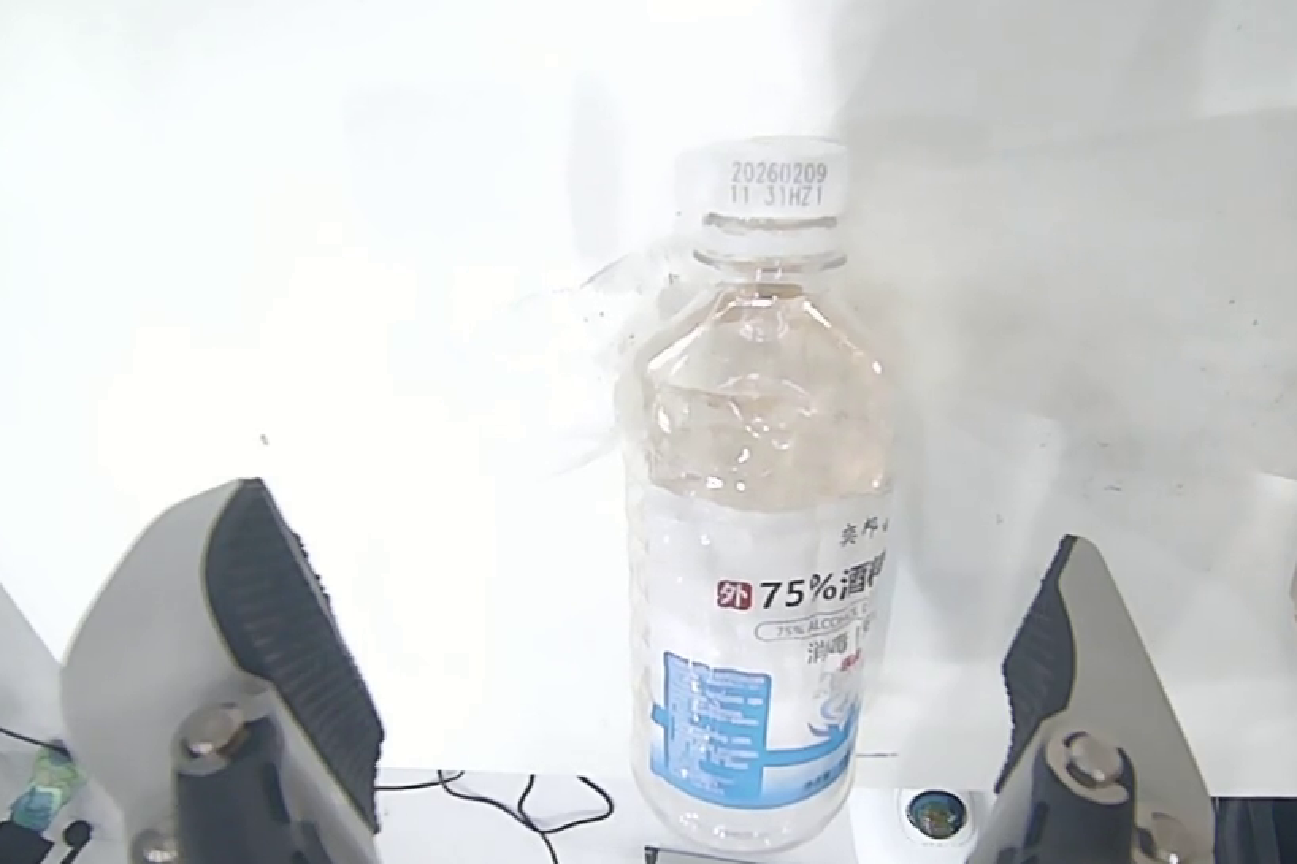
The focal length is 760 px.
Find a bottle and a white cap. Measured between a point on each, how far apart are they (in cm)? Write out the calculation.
Bottle: pixel (757, 416), depth ≈ 15.6 cm
White cap: pixel (771, 178), depth ≈ 14.0 cm
Difference across the image ≈ 4.3 cm
Depth difference = 15.6 - 14.0 = 1.6 cm
Total distance = √(difference across the image² + depth difference²) = √(4.3² + 1.6²) = 4.6 cm
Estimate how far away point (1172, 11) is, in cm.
14.4
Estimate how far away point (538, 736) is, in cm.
30.0
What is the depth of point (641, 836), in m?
1.273
